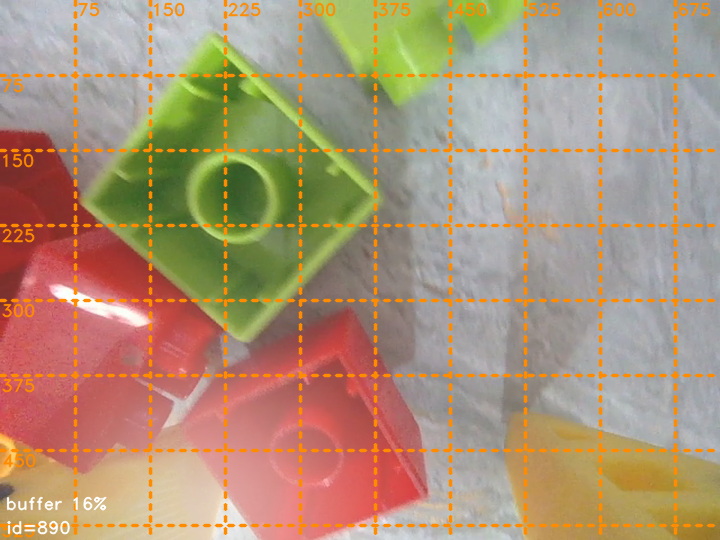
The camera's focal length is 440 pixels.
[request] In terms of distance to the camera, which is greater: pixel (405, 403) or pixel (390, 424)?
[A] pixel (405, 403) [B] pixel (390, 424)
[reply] [A] pixel (405, 403)
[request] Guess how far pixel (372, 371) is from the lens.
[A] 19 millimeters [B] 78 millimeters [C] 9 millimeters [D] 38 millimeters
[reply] [B] 78 millimeters
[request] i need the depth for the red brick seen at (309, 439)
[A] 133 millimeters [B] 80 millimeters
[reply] [B] 80 millimeters
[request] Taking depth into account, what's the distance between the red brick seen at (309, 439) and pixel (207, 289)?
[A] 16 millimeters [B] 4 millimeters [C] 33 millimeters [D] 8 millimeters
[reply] [C] 33 millimeters
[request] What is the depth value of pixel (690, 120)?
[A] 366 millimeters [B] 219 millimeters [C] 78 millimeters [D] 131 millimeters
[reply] [C] 78 millimeters
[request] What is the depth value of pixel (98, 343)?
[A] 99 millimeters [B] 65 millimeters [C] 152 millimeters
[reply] [B] 65 millimeters
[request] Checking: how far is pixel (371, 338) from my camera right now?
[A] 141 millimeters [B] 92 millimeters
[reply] [B] 92 millimeters
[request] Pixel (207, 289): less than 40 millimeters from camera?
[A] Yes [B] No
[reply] [B] No
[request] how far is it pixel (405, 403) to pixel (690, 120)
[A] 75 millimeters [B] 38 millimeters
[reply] [A] 75 millimeters
